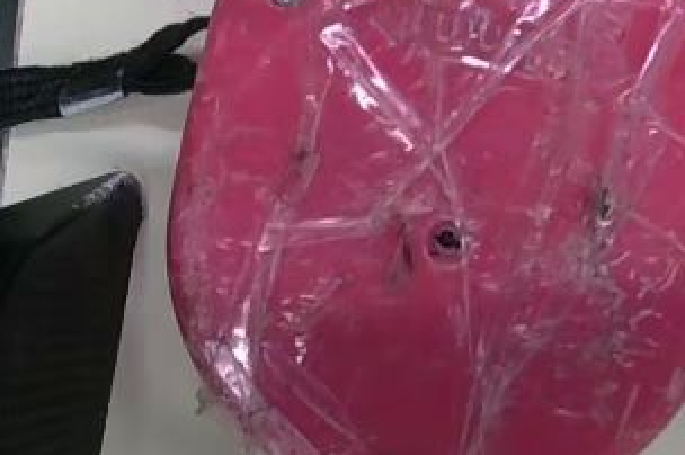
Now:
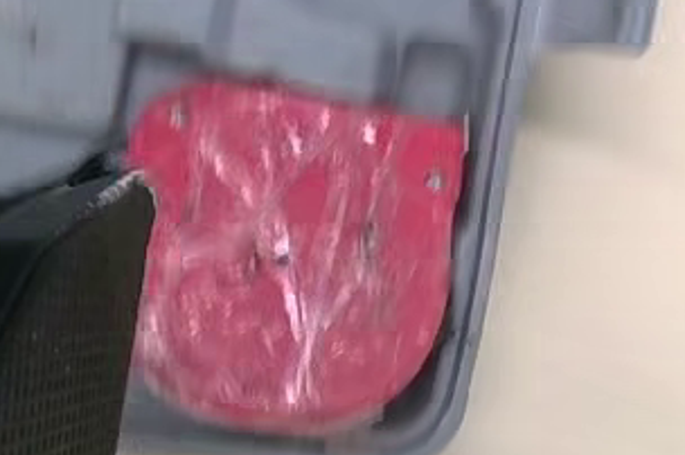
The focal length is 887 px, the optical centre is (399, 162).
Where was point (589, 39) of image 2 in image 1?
out of view
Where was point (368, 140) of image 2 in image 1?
moved
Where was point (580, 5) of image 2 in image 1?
out of view
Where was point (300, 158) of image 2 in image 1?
moved
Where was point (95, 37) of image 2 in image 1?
out of view
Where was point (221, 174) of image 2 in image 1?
moved
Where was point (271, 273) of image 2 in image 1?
moved
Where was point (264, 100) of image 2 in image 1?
moved
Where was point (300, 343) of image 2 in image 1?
moved
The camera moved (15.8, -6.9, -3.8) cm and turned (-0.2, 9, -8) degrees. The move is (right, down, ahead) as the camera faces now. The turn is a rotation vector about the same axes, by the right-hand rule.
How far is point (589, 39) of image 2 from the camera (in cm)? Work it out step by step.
Match in image 1: out of view, so can't triangulate
Depth by eye ≈ 15.0 cm
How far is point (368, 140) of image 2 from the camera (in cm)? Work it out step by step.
Match in image 1: it moved, so can't triangulate
Depth by eye ≈ 15.3 cm
